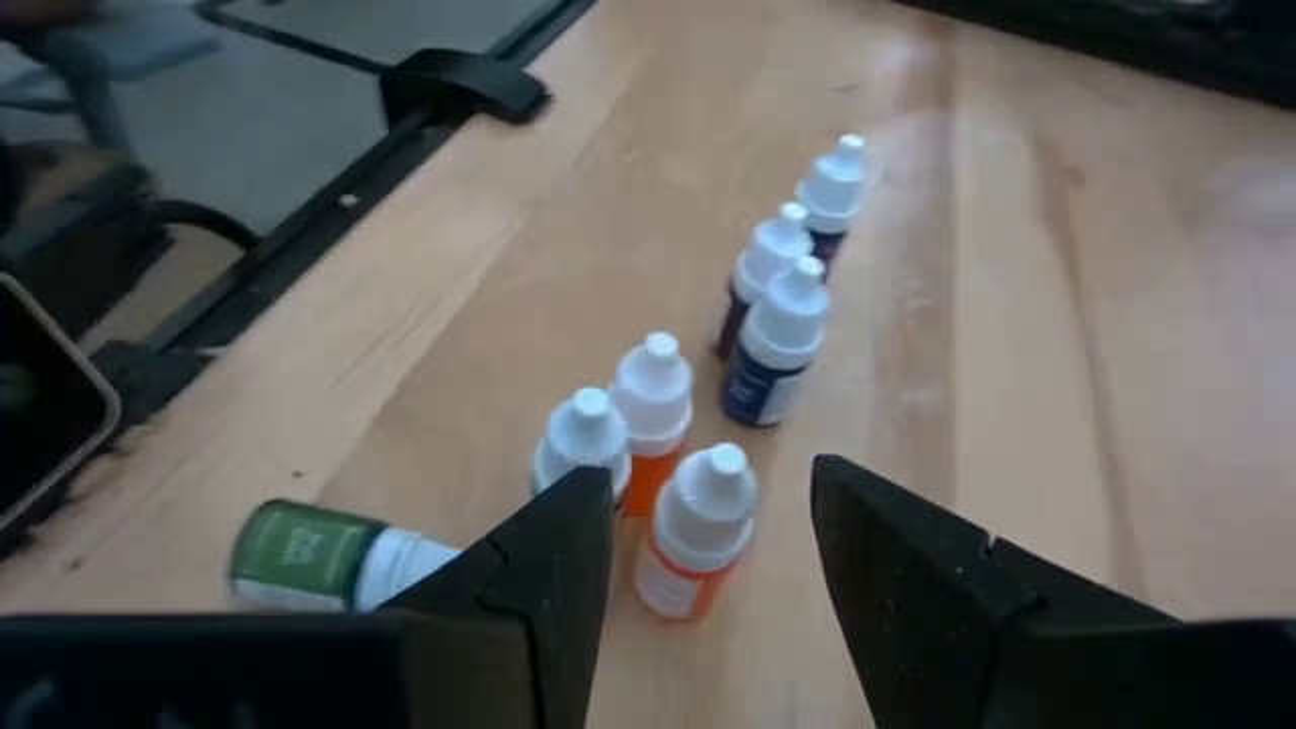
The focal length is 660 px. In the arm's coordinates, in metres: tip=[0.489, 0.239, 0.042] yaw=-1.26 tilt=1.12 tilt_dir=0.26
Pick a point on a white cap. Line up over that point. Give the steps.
White cap: pixel (651, 393)
Going straight down, the gripper lands at: (713, 479)
Offset right in the picture ≈ -0.011 m
Offset up in the picture ≈ 0.015 m
Picture right, in the arm's axes = (cos(yaw), sin(yaw)) = (cos(-1.26), sin(-1.26)) = (0.306, -0.952)
Picture up, in the arm's axes = (-sin(yaw), cos(yaw)) = (0.952, 0.306)
Move = offset right · picture right + offset up · picture up = -0.011 · (0.306, -0.952) + 0.015 · (0.952, 0.306) = (0.011, 0.015) m
Goal = tip + move = (0.489, 0.239) + (0.011, 0.015) = (0.500, 0.254) m
Length of the move = √(0.011² + 0.015²) = 0.019 m
Already lined up (within 0.02 m)? 0.019 < 0.02, so yes
